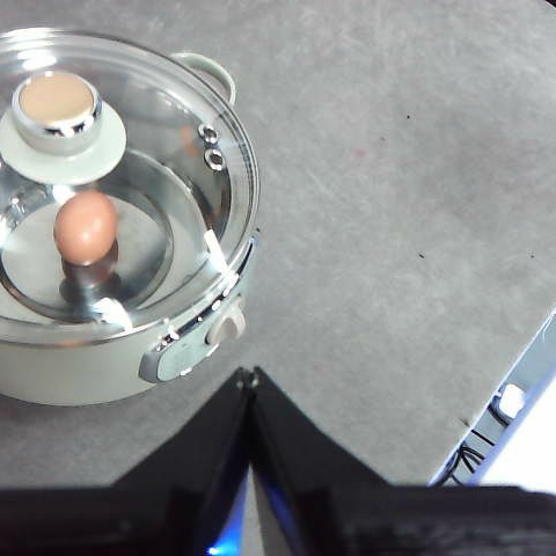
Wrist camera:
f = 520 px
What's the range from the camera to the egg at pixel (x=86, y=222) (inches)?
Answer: 14.3 in.
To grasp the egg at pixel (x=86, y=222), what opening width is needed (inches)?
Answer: 1.9 in.
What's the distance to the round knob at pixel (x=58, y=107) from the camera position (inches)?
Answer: 11.2 in.
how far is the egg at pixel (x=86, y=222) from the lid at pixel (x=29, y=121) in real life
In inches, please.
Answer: 3.8 in.
